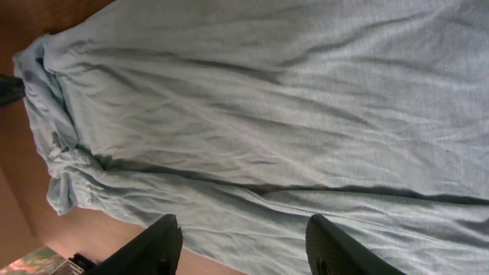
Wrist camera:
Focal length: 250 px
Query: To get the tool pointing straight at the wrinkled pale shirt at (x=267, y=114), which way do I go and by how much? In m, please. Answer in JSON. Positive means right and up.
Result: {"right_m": 0.019, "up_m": 0.003}
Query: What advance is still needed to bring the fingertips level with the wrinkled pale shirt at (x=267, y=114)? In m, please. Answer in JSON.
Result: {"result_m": 0.119}
